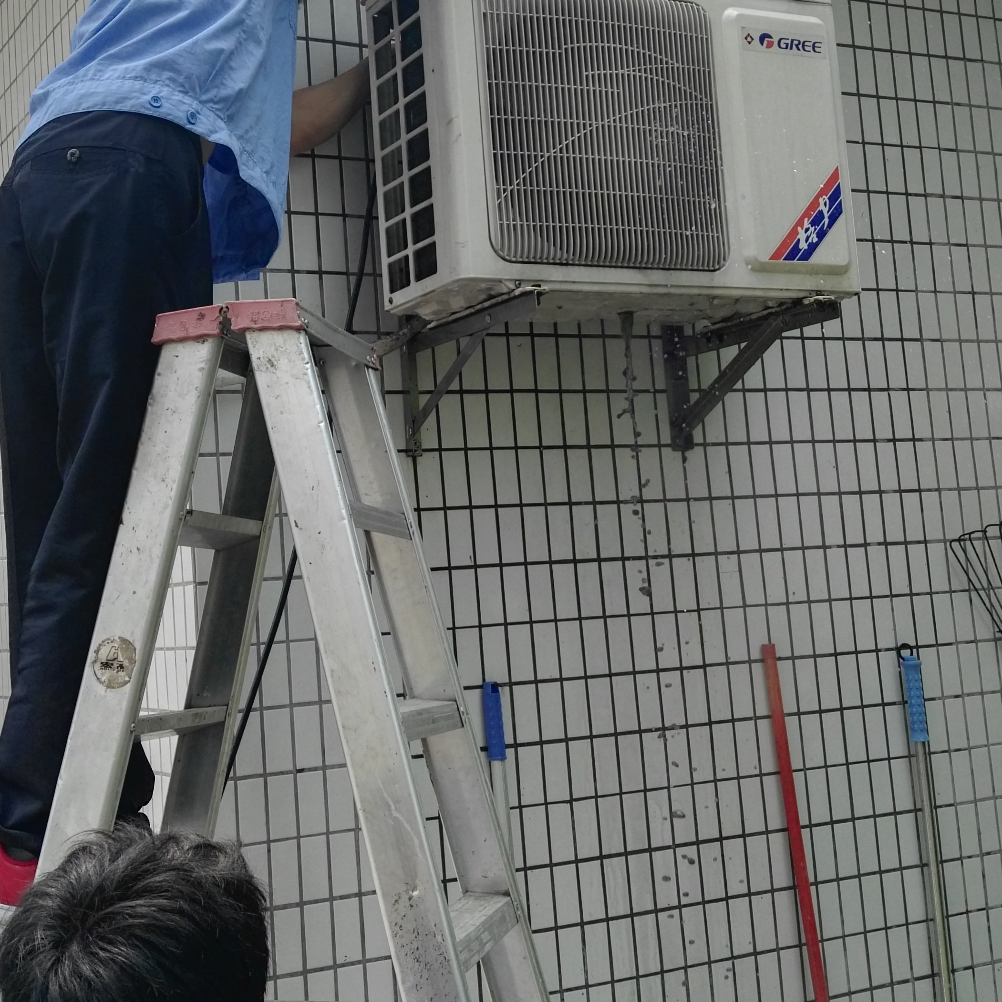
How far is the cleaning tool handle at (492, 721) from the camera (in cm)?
266.6
